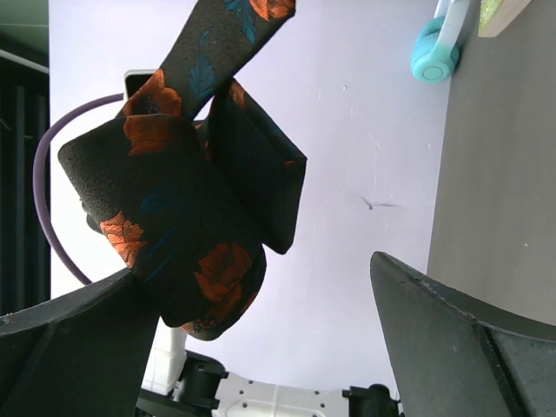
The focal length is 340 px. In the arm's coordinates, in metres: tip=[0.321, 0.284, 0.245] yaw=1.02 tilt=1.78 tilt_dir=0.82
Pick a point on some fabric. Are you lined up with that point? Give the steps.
Fabric: pixel (188, 195)
Where the gripper would land if lowered straight down: right of the image
Gap right in the image ≈ -0.009 m
Gap up in the image ≈ -0.036 m
Image right, in the arm's axes = (cos(yaw), sin(yaw)) = (cos(1.02), sin(1.02)) = (0.523, 0.852)
Image up, in the arm's axes = (-sin(yaw), cos(yaw)) = (-0.852, 0.523)
Move = gap right × image right + gap up × image up = -0.009 × (0.523, 0.852) + (-0.036) × (-0.852, 0.523) = (0.026, -0.026) m
Goal = tip + move = (0.321, 0.284) + (0.026, -0.026) = (0.347, 0.258) m
Distance to move = √(0.026² + (-0.026)²) = 0.037 m
Lined up (within 0.02 m)? 0.037 ≥ 0.02, so no
